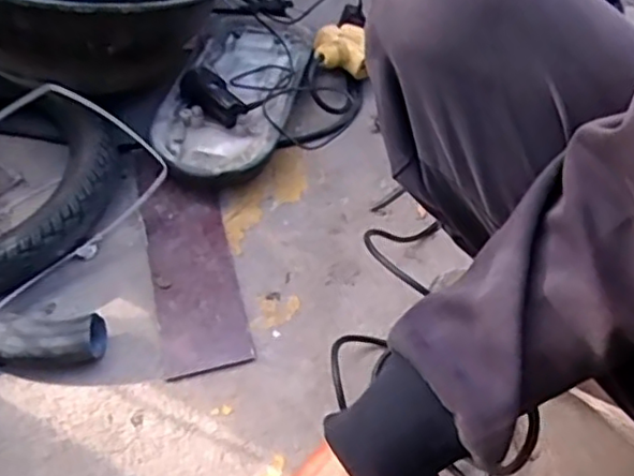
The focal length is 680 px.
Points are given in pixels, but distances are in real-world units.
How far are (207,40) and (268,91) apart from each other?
0.144 m

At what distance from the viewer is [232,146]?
0.815 m

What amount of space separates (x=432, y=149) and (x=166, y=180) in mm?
471

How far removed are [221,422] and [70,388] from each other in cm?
15.1

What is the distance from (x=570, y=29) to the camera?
36.3cm

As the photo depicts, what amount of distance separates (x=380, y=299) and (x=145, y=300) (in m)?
0.248

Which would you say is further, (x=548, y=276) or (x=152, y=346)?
(x=152, y=346)

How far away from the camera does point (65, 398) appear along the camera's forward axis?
0.661 m

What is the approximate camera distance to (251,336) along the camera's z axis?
702 mm

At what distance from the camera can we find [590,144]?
1.117ft

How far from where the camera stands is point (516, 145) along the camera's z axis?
1.234 ft

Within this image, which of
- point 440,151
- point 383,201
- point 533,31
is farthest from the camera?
point 383,201

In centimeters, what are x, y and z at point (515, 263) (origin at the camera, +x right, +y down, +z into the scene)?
(10.0, 1.3, 34.3)

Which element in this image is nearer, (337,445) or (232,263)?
(337,445)

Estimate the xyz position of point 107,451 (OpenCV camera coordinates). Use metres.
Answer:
(-0.190, 0.194, 0.632)

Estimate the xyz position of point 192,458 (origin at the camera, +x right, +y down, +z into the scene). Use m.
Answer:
(-0.112, 0.199, 0.627)

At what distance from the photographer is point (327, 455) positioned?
34.5cm

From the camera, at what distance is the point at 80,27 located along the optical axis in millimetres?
734

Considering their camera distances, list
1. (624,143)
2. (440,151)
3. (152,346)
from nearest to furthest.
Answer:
(624,143) < (440,151) < (152,346)

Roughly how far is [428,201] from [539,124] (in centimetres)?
9.4

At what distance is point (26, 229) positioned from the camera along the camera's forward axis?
0.711 meters

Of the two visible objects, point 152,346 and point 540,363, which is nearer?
point 540,363
